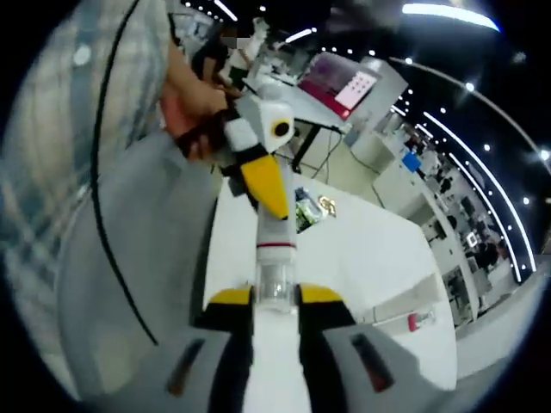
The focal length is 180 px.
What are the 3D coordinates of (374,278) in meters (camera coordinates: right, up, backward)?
(0.268, -0.200, -0.410)

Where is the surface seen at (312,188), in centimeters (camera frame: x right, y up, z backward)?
(11.5, 5.3, -55.3)

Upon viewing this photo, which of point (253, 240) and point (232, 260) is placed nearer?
point (232, 260)

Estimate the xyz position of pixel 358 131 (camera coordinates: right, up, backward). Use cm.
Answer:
(189.8, 169.8, -358.7)

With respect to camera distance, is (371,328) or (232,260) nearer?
(371,328)

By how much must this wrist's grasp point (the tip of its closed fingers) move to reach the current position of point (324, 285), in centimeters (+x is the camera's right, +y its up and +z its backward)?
(8.8, -11.0, -20.9)

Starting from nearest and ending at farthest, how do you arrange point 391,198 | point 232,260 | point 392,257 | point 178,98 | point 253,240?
1. point 178,98
2. point 232,260
3. point 253,240
4. point 392,257
5. point 391,198

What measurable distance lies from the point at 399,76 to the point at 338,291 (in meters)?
4.93

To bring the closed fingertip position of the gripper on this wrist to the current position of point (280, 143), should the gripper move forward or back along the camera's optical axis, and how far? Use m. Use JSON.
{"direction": "forward", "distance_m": 0.104}

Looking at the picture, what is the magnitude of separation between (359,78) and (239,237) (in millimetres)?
603

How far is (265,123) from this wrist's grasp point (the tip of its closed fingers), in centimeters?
17.0

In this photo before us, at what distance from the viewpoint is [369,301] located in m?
0.35

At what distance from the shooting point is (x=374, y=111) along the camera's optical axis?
3.42 metres

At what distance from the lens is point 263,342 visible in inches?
8.58

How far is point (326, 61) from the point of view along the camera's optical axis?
0.53 meters

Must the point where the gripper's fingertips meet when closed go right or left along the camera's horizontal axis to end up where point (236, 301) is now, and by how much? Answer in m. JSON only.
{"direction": "left", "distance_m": 0.032}

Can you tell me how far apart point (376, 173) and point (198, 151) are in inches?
157.49

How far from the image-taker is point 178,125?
0.18m

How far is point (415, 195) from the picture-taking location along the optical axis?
1.98 metres

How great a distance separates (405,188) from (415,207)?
0.39 metres

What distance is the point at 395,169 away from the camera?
93.96 inches

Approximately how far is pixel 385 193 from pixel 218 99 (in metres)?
2.97

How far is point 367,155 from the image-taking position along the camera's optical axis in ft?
10.58

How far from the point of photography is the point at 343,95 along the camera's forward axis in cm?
49.6

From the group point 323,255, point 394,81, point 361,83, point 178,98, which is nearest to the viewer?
point 178,98

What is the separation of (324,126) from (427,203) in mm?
2808

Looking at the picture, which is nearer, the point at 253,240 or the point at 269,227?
the point at 269,227
